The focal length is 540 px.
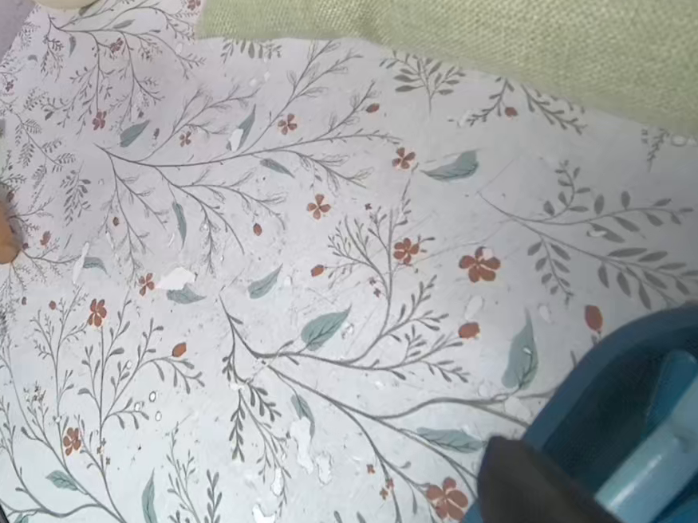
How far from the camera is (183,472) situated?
30.9 cm

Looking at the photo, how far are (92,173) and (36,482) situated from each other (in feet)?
0.708

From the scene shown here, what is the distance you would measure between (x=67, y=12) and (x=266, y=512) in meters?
0.496

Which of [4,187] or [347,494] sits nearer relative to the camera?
[347,494]

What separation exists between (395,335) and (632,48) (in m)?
0.155

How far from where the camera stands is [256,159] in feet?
1.145

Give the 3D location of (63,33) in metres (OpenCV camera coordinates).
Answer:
(-0.300, -0.222, 0.490)

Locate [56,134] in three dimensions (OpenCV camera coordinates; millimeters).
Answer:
(-274, -109, 448)

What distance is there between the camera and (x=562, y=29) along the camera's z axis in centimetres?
19.6

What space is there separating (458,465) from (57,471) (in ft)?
0.824

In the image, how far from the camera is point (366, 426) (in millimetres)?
281

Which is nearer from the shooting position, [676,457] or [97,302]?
[676,457]

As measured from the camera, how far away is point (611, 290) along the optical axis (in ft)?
0.855

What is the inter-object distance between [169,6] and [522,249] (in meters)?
0.350

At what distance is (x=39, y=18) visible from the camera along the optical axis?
1.704 feet

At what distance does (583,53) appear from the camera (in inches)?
7.87

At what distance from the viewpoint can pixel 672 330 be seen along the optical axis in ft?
0.619

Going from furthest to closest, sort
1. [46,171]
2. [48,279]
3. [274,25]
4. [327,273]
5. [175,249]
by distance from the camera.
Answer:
[46,171] → [48,279] → [175,249] → [327,273] → [274,25]

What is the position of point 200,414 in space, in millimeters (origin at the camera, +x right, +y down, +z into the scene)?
(-88, 82, 315)

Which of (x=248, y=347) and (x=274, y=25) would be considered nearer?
(x=274, y=25)

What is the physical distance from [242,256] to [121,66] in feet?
0.766

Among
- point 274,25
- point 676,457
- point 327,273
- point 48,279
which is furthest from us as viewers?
point 48,279

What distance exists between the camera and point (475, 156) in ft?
0.970
